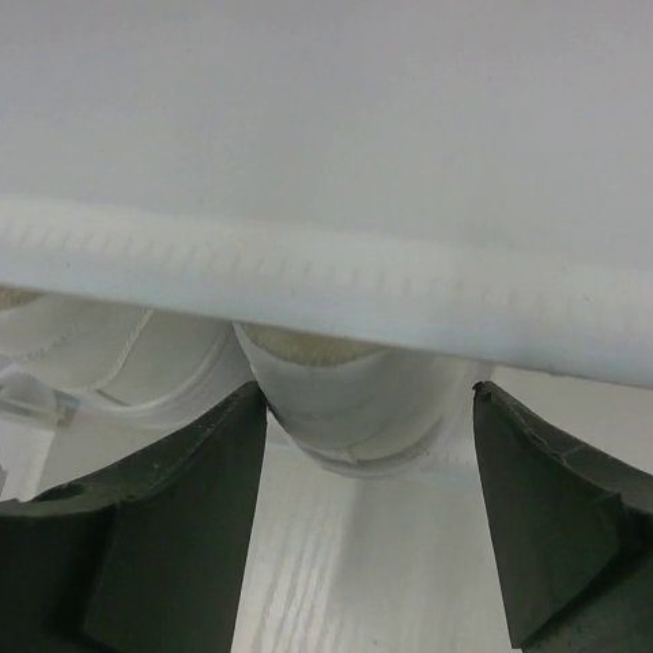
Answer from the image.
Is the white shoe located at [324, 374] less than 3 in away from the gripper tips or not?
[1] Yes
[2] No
[1] Yes
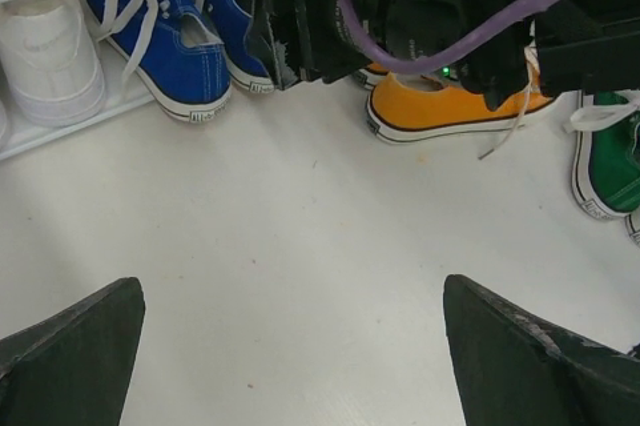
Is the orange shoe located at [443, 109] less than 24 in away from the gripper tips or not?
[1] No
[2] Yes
[2] Yes
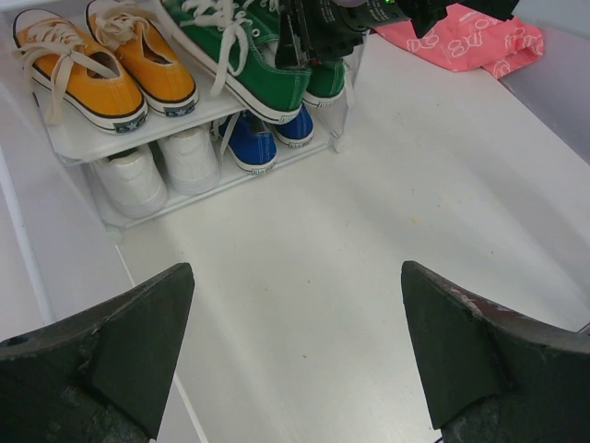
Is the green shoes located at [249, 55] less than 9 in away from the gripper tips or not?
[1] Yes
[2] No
[2] No
